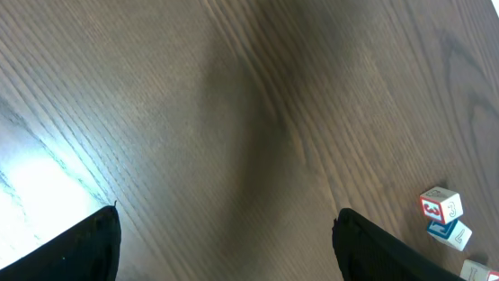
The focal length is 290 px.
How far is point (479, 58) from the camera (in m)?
0.396
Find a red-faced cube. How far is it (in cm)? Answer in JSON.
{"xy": [440, 200], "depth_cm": 35.2}
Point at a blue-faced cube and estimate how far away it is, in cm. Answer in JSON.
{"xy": [452, 234], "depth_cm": 35.4}
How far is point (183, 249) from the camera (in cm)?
29.4
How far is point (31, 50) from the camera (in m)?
0.249
